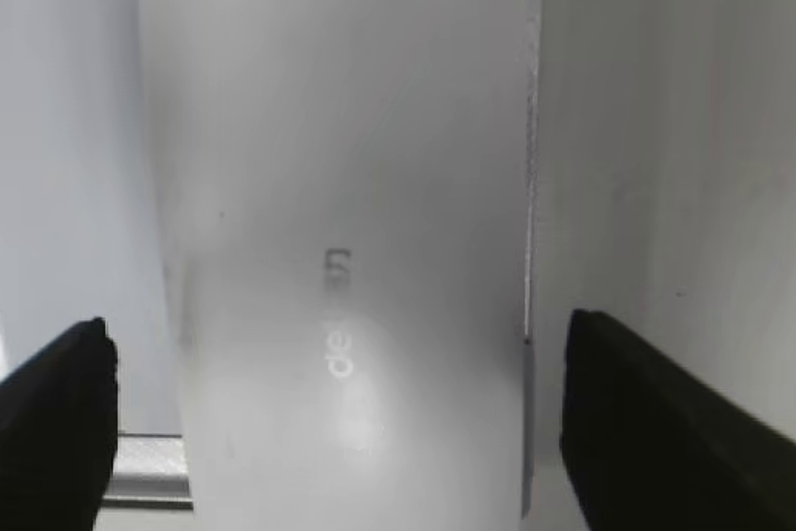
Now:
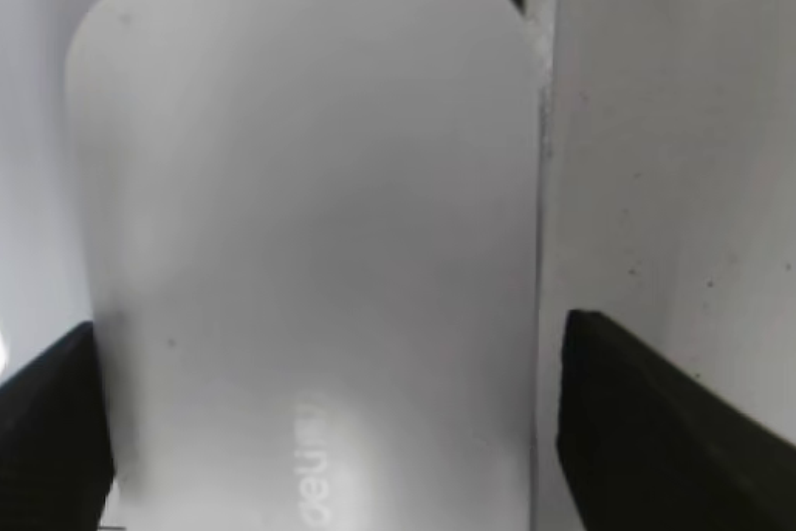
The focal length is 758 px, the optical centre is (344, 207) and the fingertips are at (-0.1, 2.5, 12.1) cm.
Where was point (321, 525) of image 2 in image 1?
[345, 377]
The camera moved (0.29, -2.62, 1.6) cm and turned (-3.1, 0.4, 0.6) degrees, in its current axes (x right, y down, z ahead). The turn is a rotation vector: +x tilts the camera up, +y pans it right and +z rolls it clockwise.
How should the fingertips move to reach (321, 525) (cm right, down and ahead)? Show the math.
Match in image 1: (345, 377)
Lens distortion: small
Corrected for the turn = (345, 377) rotated by (3.1, -0.4, -0.6) degrees = (341, 334)
Shift in y = 334 - 525 = -191 px
Pixels from centre = 334 - 207 = 127 px
Depth = (focal length * move down - pixels from centre * move ahead) / shift = (758 * (-2.62) - 127 * 1.6) / (-191) = (-1985.96 - 203.2) / (-191) = -2189.16 / (-191) = 11.5 cm
Right of the camera = (x - centre x) * depth / focal length = (321 - 344) * 11.5 / 758 = -0.3 cm
Down from the camera = (y - centre y) * depth / focal length = (525 - 207) * 11.5 / 758 = 4.8 cm
Offset = (right, down, depth) - fingertips = (-0.3, 4.8, 11.5) - (-0.1, 2.5, 12.1) = (-0.2, 2.3, -0.6) cm
Between the fingers? maybe
